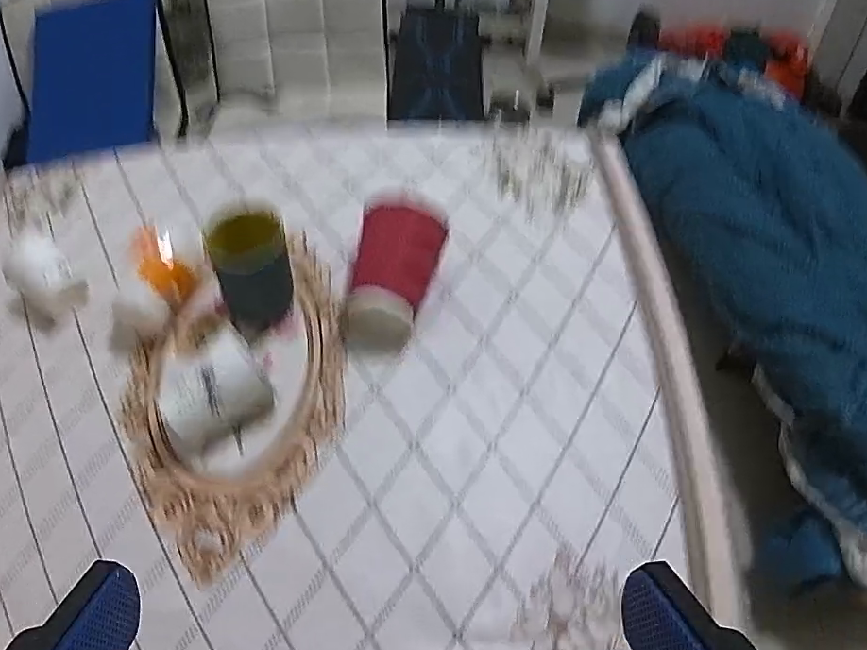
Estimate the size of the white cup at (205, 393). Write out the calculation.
True span ≈ 9.4 cm
Edges: (162, 420), (258, 361)
Apparent span = √((258 − 162)² + (420 − 361)²) = 113 px
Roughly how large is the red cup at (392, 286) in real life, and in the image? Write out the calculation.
True span ≈ 14.0 cm
Edges: (380, 344), (410, 200)
Apparent span = √((410 − 380)² + (344 − 200)²) = 147 px
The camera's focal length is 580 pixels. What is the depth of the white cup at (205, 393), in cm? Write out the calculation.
Distance = focal length × true span ÷ apparent span = 580 × 9.4 ÷ 113 = 48.2 cm
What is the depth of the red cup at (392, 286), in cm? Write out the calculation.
Distance = focal length × true span ÷ apparent span = 580 × 14.0 ÷ 147 = 55.2 cm
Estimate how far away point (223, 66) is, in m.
1.170
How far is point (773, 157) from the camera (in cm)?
120.1
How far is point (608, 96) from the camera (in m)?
1.476
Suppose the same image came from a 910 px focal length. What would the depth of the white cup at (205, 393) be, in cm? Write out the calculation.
Distance = focal length × true span ÷ apparent span = 910 × 9.4 ÷ 113 = 75.7 cm
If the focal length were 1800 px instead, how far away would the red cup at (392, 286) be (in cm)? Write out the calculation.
Distance = focal length × true span ÷ apparent span = 1800 × 14.0 ÷ 147 = 171.4 cm
